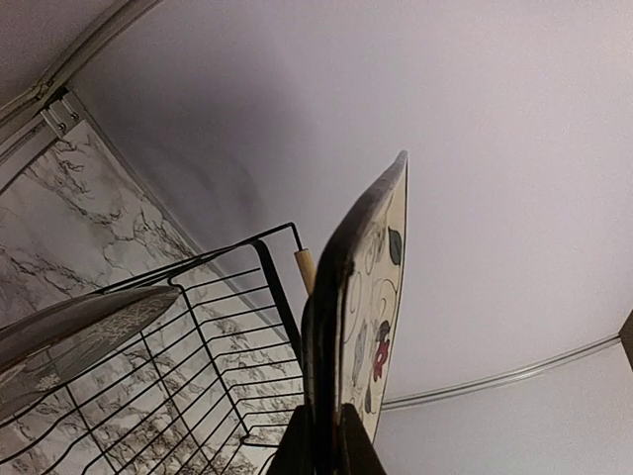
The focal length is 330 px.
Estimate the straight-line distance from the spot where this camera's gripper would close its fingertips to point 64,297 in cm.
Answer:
31.9

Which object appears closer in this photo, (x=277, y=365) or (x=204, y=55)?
(x=204, y=55)

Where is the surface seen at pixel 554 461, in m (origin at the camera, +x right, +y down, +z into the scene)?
(0.685, 0.642, 0.677)

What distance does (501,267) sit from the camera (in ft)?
1.835

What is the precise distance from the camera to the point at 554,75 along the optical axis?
1.014 feet

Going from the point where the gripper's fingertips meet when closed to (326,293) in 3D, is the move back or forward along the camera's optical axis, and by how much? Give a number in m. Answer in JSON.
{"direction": "back", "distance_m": 0.024}

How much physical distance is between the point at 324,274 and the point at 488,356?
0.935m

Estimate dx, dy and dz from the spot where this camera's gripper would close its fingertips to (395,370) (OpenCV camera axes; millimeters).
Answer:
(197, 292, 763)

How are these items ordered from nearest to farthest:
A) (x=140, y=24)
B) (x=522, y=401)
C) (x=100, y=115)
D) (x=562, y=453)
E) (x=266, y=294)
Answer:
(x=140, y=24) → (x=100, y=115) → (x=266, y=294) → (x=562, y=453) → (x=522, y=401)

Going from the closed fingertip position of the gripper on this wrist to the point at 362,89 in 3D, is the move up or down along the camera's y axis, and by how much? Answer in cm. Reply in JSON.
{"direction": "up", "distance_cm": 22.9}

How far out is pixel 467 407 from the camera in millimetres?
931

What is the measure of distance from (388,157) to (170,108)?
0.284 meters

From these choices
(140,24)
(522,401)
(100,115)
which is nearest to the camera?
(140,24)

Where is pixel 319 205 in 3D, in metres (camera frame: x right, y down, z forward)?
(-0.004, -0.055, 0.470)

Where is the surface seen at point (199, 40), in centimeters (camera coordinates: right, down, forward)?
(-13.8, -22.8, 30.8)

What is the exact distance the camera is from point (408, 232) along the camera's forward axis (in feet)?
1.644

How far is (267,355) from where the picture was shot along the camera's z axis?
2.009 feet

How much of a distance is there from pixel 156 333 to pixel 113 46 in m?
0.364

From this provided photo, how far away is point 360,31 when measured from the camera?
0.304 m

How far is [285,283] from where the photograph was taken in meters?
0.588

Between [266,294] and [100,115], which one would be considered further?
[266,294]

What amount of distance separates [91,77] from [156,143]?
133mm

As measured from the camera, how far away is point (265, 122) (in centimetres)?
38.3

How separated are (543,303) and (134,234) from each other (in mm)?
813

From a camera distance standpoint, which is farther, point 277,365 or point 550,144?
point 277,365

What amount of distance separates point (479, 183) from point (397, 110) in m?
0.166

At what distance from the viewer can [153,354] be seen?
36.2cm
